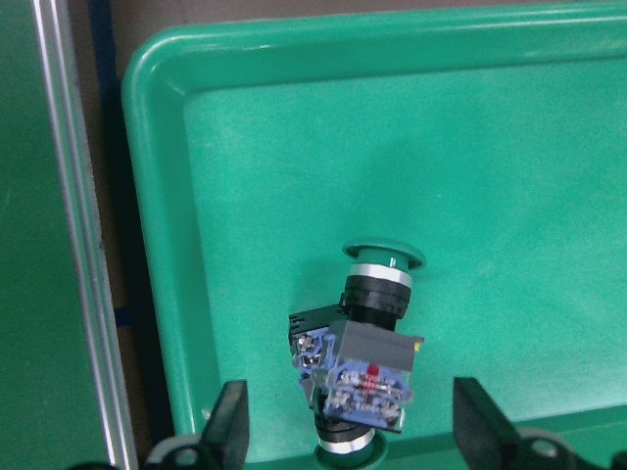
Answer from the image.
[request] Estimate how far the spot at pixel [399, 375] lies from the spot at pixel [510, 354] in the physical scene. Answer in a sentence.
[reply] The spot at pixel [510, 354] and the spot at pixel [399, 375] are 3.9 inches apart.
[request] Find the distance between the spot at pixel [65, 447] and the spot at pixel [36, 265]. Answer in a sentence.
[reply] Between the spot at pixel [65, 447] and the spot at pixel [36, 265], the distance is 2.7 inches.
[request] Check if the spot at pixel [36, 265] is closer to camera than the spot at pixel [296, 268]. Answer yes or no.
[reply] Yes
[request] how far the spot at pixel [331, 63] from the spot at pixel [93, 239]
Answer in a sentence.
[reply] From the spot at pixel [331, 63] to the spot at pixel [93, 239] it is 5.1 inches.
